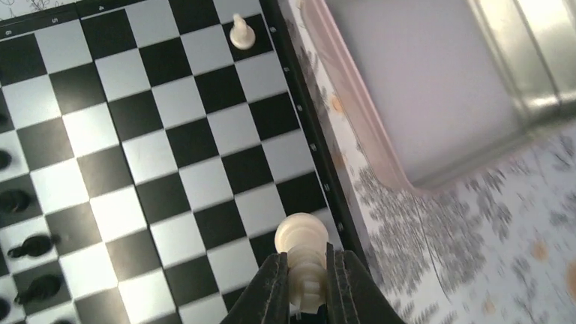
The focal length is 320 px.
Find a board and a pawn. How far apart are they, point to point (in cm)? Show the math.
Board: at (155, 133), depth ≈ 23.3 cm
Pawn: at (36, 245), depth ≈ 21.9 cm
Difference in the image plane ≈ 10.9 cm
Depth difference = 23.3 - 21.9 = 1.4 cm
Straight-line distance = √(difference in the image plane² + depth difference²) = √(10.9² + 1.4²) = 11.0 cm
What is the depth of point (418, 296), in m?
0.265
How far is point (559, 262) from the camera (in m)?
0.279
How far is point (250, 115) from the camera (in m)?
0.241
